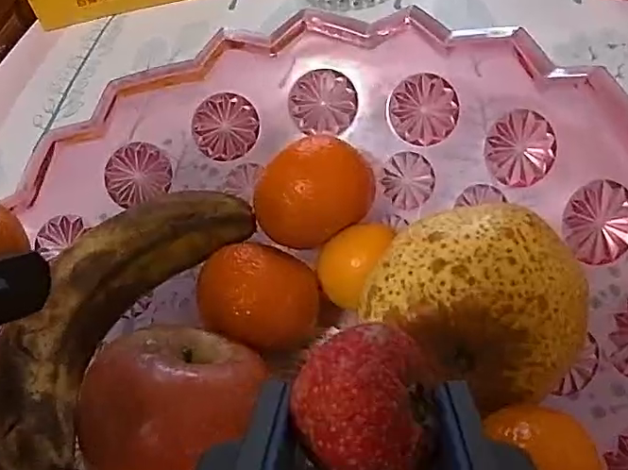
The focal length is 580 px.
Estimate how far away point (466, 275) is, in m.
0.151
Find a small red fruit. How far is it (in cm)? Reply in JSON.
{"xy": [359, 399], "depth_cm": 10.1}
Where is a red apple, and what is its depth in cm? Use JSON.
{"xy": [164, 391], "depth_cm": 15.5}
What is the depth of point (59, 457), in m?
0.148
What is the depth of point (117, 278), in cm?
19.4
